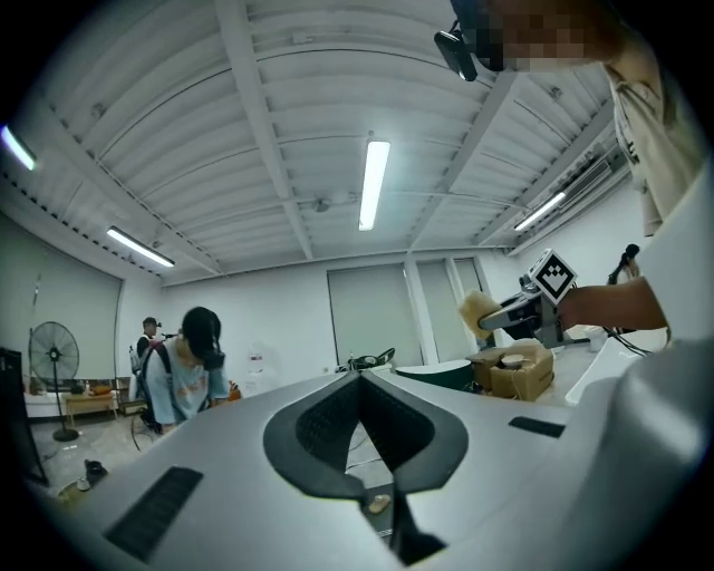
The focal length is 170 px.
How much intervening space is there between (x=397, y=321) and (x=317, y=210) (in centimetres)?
249.9

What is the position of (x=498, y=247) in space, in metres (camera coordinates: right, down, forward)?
(3.630, -1.023, 3.528)

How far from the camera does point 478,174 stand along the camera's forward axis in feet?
5.747

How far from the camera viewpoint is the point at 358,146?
1.387m

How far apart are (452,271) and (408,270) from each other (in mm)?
1093

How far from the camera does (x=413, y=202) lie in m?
2.281

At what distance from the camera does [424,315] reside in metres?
3.154

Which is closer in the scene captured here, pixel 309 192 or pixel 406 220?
pixel 309 192

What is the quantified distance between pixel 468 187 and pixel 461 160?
68.7 cm

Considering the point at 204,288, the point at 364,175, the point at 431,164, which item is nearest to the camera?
the point at 364,175

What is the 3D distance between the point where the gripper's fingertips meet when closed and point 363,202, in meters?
1.900

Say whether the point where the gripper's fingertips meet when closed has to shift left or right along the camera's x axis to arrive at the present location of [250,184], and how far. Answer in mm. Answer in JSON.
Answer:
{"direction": "left", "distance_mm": 1221}

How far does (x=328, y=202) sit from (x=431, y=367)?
2.903m

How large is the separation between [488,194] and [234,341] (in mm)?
5174

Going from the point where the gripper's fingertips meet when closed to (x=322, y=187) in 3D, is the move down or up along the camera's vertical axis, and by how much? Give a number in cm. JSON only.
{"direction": "up", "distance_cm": 125.0}

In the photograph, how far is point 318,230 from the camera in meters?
2.644

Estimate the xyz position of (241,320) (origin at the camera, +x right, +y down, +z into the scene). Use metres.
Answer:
(-2.241, 0.662, 2.843)

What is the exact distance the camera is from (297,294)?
3.138 metres

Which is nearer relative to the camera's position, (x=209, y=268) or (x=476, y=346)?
(x=209, y=268)

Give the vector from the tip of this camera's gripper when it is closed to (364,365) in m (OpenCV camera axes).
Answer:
(0.093, 1.105, 2.218)

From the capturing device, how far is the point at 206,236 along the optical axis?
6.930 ft

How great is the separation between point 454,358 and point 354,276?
274.9 cm

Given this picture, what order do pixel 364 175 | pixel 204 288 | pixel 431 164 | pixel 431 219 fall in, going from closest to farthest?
pixel 364 175
pixel 431 164
pixel 431 219
pixel 204 288

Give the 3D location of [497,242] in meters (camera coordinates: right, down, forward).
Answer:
(3.585, -1.133, 3.510)

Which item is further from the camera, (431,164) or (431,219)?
(431,219)

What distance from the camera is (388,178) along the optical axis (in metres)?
1.831

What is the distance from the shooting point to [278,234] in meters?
2.544
